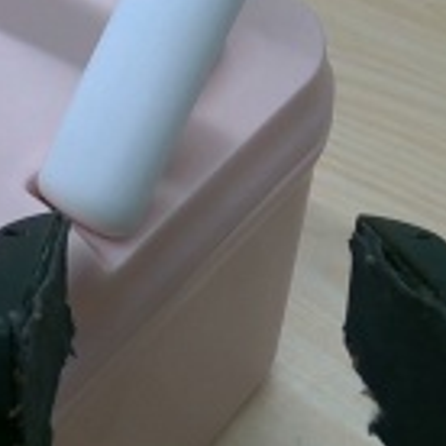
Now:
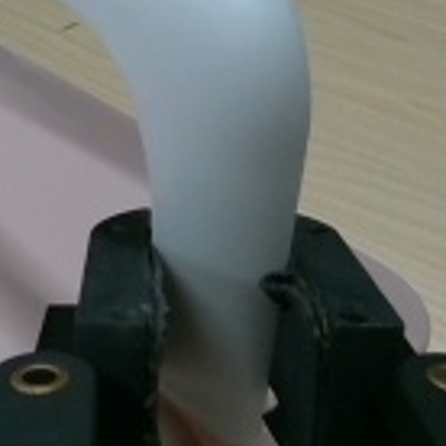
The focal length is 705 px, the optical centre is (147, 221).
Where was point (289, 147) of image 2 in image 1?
moved
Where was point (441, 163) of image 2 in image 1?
[340, 18]
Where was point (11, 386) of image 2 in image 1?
on the gripper
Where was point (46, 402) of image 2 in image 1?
on the gripper
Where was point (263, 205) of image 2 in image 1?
moved
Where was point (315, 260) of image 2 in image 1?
on the gripper
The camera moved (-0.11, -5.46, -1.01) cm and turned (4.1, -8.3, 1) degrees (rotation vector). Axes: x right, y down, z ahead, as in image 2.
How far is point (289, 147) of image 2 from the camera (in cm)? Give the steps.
Same point in image 1: it moved, so can't triangulate
Depth by eye: about 8.1 cm
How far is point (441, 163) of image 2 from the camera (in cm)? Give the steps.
Same point in image 1: (340, 18)
Lens distortion: small
Without the rotation = (340, 18) rotated by (-4.1, 8.3, -1) degrees = (447, 58)
Parallax in y = 58 - 163 = -105 px
Pixels from centre = 58 - 221 = -163 px
Depth = (focal length * move down - pixels from centre * move ahead) / parallax = (705 * (-5.46) - (-163) * (-1.01)) / (-105) = (-3849.3 - 164.63) / (-105) = -4013.93 / (-105) = 38.2 cm
